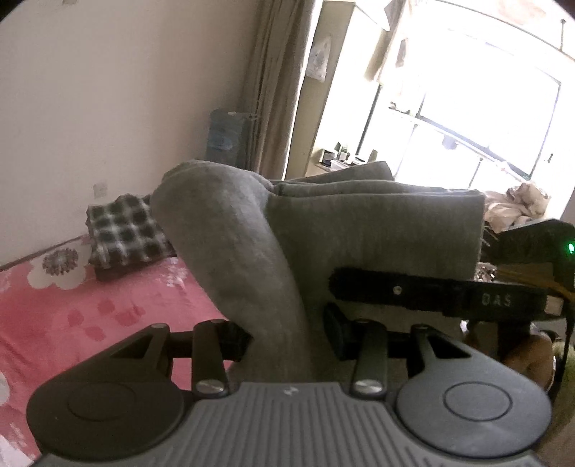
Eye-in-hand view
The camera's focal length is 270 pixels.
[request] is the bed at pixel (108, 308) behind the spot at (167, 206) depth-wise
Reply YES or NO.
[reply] YES
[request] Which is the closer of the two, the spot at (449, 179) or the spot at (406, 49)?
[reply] The closer one is the spot at (406, 49).
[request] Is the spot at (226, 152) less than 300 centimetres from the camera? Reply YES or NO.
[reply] YES
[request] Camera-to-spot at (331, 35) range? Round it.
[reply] 135 centimetres or so.
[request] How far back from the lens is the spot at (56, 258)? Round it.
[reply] It's roughly 57 centimetres from the lens.
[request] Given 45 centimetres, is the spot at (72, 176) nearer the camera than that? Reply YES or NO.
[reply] NO
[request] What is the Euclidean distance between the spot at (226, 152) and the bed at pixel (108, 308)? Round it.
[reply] They're about 128 centimetres apart.
